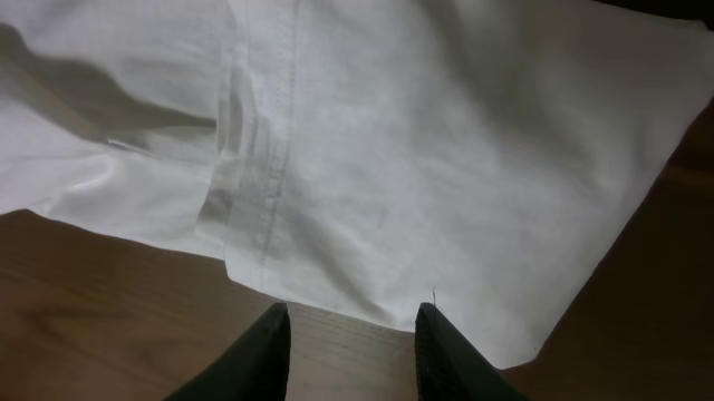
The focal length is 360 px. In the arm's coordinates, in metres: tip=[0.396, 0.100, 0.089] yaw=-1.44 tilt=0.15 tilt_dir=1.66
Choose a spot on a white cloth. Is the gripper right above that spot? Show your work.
White cloth: pixel (450, 131)
Going straight down, the gripper lands at: (383, 192)
Gap right in the picture ≈ 0.028 m
Gap up in the picture ≈ 0.033 m
Picture right, in the arm's axes = (cos(yaw), sin(yaw)) = (cos(-1.44), sin(-1.44)) = (0.130, -0.991)
Picture up, in the arm's axes = (-sin(yaw), cos(yaw)) = (0.991, 0.130)
Move = gap right × picture right + gap up × picture up = 0.028 × (0.130, -0.991) + 0.033 × (0.991, 0.130) = (0.036, -0.023) m
Target = tip + move = (0.396, 0.100) + (0.036, -0.023) = (0.432, 0.077) m
Length of the move = √(0.036² + (-0.023)²) = 0.043 m
Lined up (within 0.02 m)? 0.043 ≥ 0.02, so no
